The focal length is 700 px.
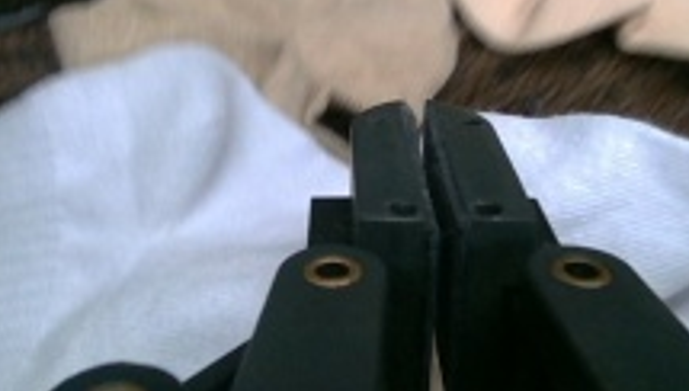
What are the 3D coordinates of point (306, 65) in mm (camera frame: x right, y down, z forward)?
(-10, -33, 173)

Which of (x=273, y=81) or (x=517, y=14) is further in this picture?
(x=517, y=14)

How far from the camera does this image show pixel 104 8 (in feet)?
0.556

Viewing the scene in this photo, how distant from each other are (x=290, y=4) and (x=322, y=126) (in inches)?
1.40

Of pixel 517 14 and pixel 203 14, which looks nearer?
pixel 203 14

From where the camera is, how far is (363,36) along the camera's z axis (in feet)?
0.589

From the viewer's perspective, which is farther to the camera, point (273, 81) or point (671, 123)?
point (671, 123)

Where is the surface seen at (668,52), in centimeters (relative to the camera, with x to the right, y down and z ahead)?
(9.6, -4.3, 20.3)

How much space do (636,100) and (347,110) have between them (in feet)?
0.279

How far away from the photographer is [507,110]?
0.625 feet

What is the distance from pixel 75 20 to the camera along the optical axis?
166 millimetres

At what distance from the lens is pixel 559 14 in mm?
191

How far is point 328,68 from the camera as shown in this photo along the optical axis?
174mm

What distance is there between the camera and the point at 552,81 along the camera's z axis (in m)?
0.195

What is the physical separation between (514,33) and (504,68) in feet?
0.034

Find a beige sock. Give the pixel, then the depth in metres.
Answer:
(306, 8), 0.183 metres

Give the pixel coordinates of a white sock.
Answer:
(113, 203)

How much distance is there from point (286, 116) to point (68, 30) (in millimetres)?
58

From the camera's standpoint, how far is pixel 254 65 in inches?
6.61
